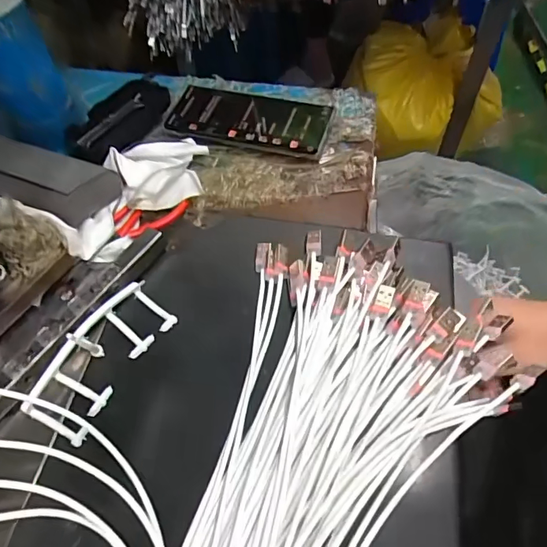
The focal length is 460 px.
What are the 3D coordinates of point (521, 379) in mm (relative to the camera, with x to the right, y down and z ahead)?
(172, 73, 323)

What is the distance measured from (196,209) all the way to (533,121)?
1.685m

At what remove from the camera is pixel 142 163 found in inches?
16.55

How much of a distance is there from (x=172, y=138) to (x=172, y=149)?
35 millimetres

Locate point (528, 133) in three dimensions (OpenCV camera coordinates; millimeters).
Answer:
(906, -498, 1639)

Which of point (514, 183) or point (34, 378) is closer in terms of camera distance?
point (34, 378)

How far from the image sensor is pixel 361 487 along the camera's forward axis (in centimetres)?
27.9

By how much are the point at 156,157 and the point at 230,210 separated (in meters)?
0.089

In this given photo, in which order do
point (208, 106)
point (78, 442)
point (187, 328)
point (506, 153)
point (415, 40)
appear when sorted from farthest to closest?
point (506, 153), point (415, 40), point (208, 106), point (187, 328), point (78, 442)

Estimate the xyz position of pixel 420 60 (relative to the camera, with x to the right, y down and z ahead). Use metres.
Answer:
(0.302, -0.437, 0.946)

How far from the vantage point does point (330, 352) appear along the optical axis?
31.7 centimetres

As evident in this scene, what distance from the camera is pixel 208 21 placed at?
70.6cm

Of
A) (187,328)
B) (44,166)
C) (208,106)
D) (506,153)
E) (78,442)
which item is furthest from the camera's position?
(506,153)

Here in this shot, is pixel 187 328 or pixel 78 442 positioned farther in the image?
pixel 187 328

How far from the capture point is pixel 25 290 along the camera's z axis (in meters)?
0.338

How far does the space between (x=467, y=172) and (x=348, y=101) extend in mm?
328

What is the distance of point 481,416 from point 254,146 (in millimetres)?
297

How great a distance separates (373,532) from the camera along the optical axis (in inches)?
10.66

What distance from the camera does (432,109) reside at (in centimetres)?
99.1

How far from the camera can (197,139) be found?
447 millimetres

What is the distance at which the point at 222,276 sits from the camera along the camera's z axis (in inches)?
14.60

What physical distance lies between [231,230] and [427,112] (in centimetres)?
78.3

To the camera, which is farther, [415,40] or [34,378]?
[415,40]
